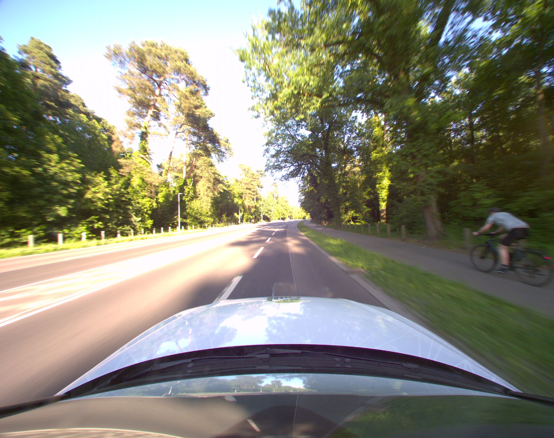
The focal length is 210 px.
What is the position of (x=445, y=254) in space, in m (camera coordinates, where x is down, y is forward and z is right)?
(1.30, 7.52, 5.97)

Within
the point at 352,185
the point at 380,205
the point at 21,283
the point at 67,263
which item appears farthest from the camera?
the point at 352,185

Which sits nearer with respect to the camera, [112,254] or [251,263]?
[251,263]

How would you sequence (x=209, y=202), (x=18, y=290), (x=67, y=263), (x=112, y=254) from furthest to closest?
(x=209, y=202) > (x=112, y=254) > (x=67, y=263) > (x=18, y=290)

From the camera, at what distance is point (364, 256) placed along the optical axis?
747 centimetres

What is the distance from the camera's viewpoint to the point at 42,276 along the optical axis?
583 cm

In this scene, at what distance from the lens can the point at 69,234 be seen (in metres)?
15.4

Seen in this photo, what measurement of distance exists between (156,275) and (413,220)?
15.5 meters

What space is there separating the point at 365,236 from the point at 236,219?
46.9m

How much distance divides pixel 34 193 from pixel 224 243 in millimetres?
12810

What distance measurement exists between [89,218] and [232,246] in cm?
1482

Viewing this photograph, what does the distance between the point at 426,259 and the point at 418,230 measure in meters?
8.12

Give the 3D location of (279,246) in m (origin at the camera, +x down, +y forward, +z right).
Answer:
(1.59, 11.67, -0.07)

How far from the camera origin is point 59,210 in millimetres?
14536

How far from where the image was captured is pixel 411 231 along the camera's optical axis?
48.2ft

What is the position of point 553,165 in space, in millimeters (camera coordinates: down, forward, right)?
(-3356, 13411, 17627)

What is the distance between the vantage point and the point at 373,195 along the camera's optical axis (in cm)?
3036

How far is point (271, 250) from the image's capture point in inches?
403

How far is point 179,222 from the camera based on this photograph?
32648mm

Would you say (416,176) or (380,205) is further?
(380,205)

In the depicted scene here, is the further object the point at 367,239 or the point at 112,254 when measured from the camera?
the point at 367,239

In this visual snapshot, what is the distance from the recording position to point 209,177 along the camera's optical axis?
31717 mm

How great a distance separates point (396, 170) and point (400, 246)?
3.63 metres
